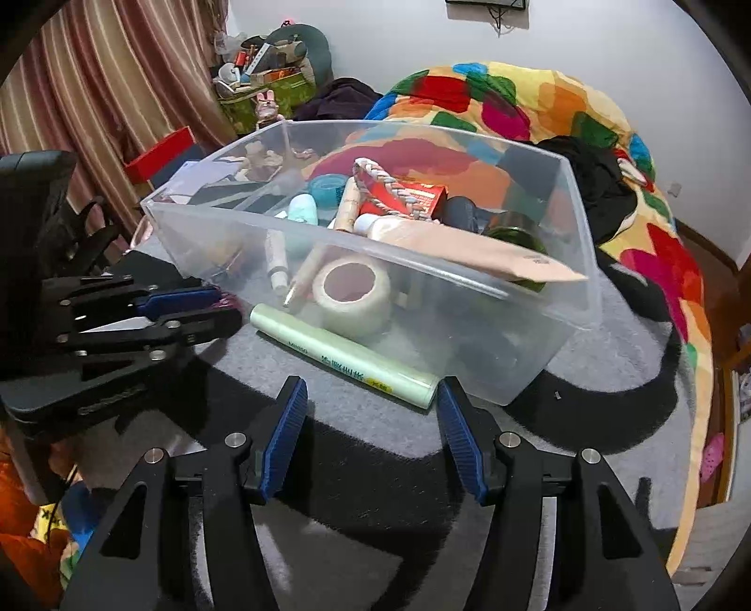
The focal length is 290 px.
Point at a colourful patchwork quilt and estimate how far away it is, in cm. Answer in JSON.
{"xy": [517, 108], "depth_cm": 53.9}
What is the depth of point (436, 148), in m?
0.19
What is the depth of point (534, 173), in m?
0.17
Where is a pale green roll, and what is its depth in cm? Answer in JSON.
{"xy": [343, 355], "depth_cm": 13.0}
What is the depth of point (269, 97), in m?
0.89
